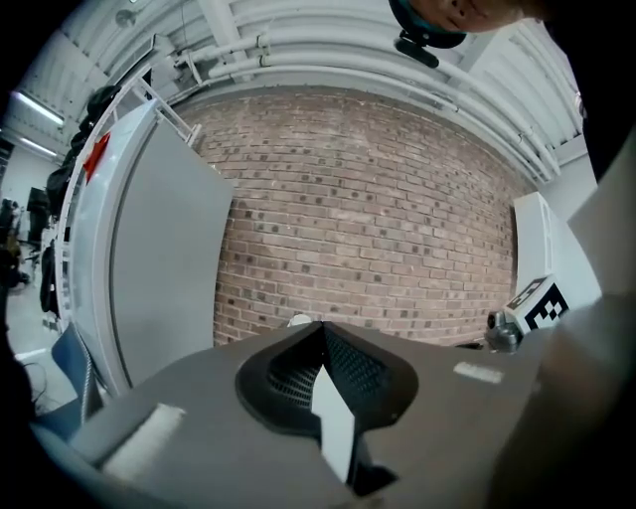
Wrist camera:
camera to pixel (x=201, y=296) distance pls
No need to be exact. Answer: About 54 centimetres from the camera.
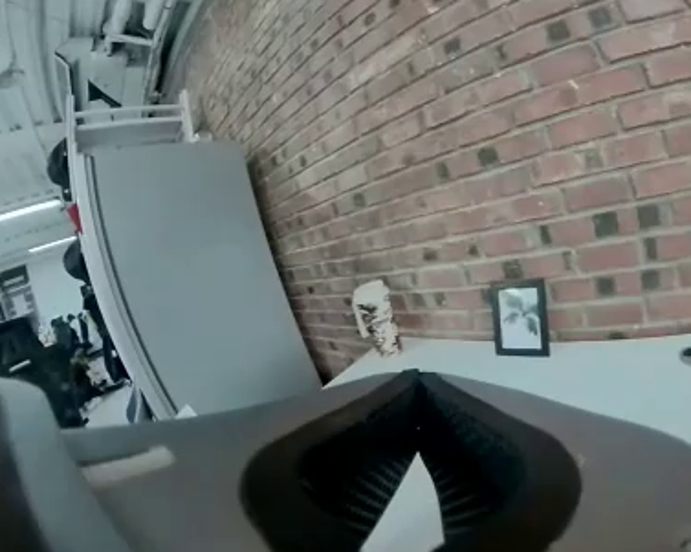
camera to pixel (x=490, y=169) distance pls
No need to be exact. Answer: About 45 centimetres from the camera.
